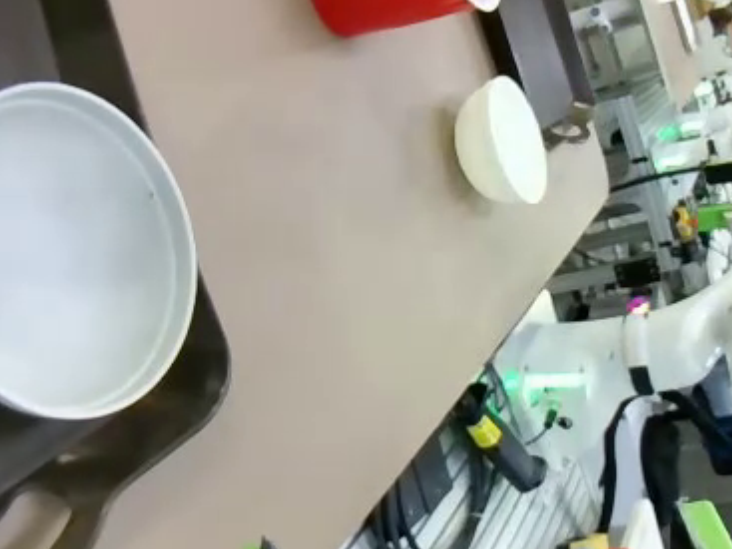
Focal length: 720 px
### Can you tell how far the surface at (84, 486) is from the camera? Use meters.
0.277 metres

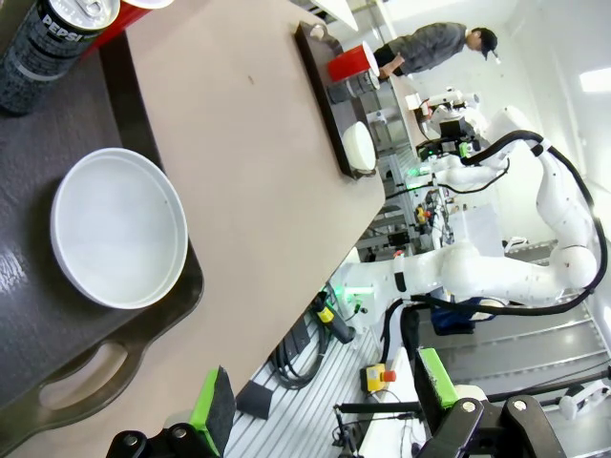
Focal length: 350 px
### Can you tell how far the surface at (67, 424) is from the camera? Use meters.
0.181 metres

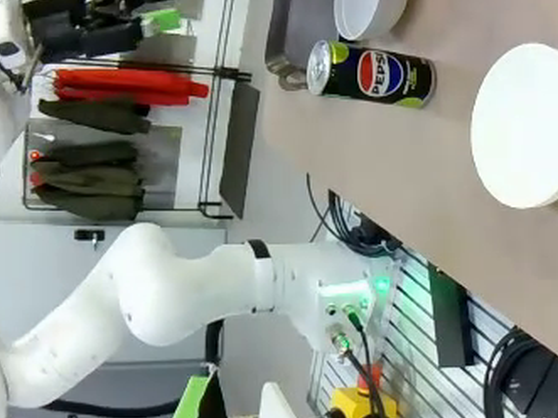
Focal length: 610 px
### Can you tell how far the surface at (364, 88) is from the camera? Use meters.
0.554 metres

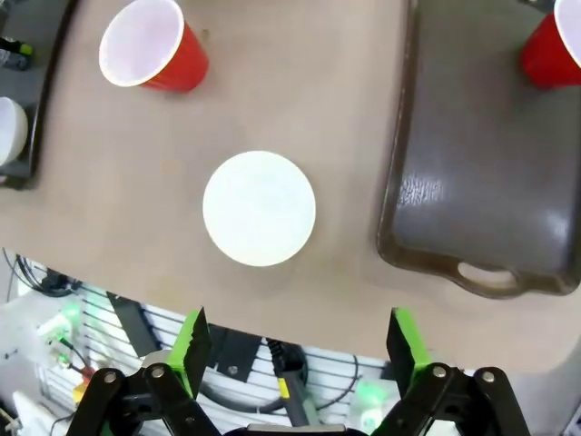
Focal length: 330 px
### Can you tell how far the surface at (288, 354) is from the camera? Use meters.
0.524 metres

